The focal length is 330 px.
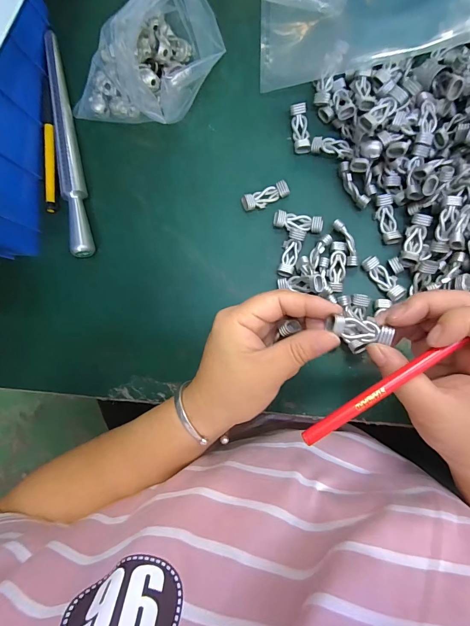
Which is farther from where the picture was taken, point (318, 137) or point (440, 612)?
point (318, 137)

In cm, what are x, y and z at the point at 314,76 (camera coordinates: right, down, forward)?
(7.7, -23.0, 31.7)

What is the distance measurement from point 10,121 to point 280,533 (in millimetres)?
398

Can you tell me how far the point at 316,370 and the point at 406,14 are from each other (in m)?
0.349

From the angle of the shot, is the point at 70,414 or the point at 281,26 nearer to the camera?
the point at 281,26

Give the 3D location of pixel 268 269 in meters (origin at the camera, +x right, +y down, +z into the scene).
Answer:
(0.032, -0.042, 0.313)

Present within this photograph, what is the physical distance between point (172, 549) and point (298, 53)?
41.6 cm

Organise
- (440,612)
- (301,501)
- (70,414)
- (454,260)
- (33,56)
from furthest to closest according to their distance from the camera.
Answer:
(70,414)
(33,56)
(454,260)
(301,501)
(440,612)

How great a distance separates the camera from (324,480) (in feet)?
0.829

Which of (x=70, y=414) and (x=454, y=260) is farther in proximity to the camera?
(x=70, y=414)

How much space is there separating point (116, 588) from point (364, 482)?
190 mm

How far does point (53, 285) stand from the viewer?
1.118 feet

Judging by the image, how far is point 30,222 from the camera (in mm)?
322

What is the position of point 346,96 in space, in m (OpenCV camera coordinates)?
(0.105, -0.203, 0.307)

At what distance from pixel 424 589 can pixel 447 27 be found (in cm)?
43.8

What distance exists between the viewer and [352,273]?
0.308 m

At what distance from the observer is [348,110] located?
29.2cm

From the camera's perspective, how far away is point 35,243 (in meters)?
0.331

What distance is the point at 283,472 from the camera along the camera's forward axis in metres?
0.243

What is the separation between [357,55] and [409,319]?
26.4 centimetres

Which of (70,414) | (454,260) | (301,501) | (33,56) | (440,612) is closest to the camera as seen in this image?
(440,612)

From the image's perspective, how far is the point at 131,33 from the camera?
232 millimetres

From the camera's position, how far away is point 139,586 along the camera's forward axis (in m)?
0.153
